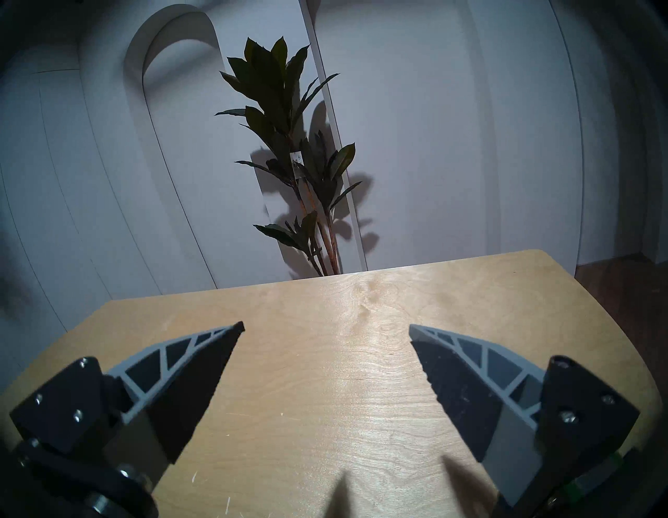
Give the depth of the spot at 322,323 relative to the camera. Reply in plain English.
From where the picture was taken, the spot at 322,323 is about 40 centimetres away.
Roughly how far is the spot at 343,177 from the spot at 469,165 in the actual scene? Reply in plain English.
The spot at 469,165 lies at a distance from the spot at 343,177 of about 74 centimetres.
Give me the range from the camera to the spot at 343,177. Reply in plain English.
The distance from the camera to the spot at 343,177 is 151 centimetres.
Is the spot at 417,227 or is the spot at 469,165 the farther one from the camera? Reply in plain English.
For the spot at 417,227 versus the spot at 469,165, the deeper object is the spot at 417,227.
